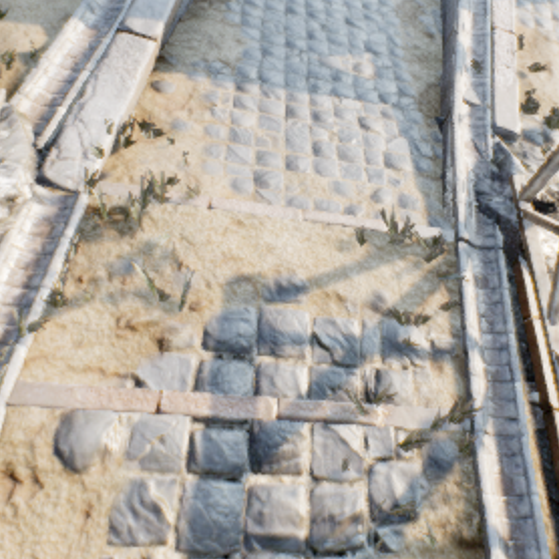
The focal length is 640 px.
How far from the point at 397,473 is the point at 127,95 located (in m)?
3.52

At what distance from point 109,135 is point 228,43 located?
2113 mm

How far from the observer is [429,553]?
13.8 ft

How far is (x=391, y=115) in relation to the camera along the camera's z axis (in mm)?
6333

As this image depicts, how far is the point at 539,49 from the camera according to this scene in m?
7.00

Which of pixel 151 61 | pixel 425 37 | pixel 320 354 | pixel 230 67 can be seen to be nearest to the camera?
pixel 320 354

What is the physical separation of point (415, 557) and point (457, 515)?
1.25 ft

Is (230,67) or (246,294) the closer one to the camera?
(246,294)

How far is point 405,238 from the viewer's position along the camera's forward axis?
204 inches

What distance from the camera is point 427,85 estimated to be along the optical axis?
22.4 feet

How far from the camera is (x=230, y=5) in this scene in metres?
7.02

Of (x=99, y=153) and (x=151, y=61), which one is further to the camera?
(x=151, y=61)

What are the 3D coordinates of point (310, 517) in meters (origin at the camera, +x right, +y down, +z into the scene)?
(0.22, 1.35, 4.19)

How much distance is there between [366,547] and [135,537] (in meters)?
1.32

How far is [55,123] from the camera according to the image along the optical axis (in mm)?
5122

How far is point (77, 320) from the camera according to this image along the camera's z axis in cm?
445

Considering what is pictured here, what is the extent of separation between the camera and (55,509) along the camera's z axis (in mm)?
3986

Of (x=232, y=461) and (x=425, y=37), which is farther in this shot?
(x=425, y=37)

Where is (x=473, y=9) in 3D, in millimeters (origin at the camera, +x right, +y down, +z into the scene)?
(2340, -3259, 7087)

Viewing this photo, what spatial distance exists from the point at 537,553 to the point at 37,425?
10.2ft

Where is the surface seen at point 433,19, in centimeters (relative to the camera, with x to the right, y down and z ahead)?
(204, -346, 789)

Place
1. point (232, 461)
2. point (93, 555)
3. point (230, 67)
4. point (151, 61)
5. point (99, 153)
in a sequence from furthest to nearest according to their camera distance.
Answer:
1. point (230, 67)
2. point (151, 61)
3. point (99, 153)
4. point (232, 461)
5. point (93, 555)

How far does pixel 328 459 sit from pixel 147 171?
253 centimetres
